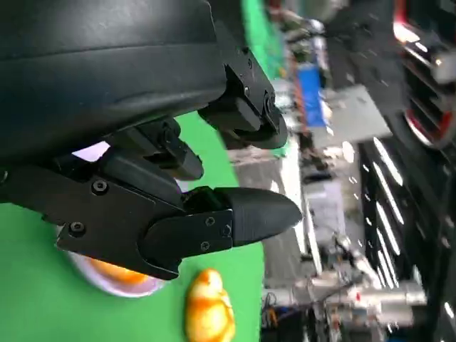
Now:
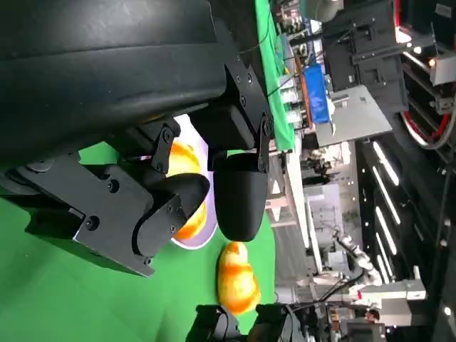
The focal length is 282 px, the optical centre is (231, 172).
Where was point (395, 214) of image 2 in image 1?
[397, 212]
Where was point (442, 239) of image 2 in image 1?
[443, 237]
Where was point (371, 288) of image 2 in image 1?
[370, 291]
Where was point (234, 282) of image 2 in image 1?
[202, 319]
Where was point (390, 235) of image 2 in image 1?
[392, 233]
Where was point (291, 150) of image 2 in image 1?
[284, 155]
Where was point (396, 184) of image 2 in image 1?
[398, 182]
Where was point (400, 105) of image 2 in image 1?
[400, 105]
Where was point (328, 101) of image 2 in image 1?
[323, 105]
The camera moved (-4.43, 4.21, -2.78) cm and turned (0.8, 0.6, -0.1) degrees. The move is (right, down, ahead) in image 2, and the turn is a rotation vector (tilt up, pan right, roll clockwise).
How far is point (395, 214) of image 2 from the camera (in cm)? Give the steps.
In image 1: (397, 212)
Lens distortion: small
Corrected for the turn = (397, 212) rotated by (-0.8, -0.6, 0.1) degrees = (393, 216)
Disparity in x = 393 − 395 = -2 px, too small to triangulate
Depth by eye ≈ 467.5 cm
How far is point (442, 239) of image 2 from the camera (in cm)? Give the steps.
In image 1: (443, 237)
Lens distortion: small
Corrected for the turn = (443, 237) rotated by (-0.8, -0.6, 0.1) degrees = (439, 241)
Disparity in x = 439 − 442 = -3 px, too small to triangulate
Depth by eye ≈ 383.6 cm
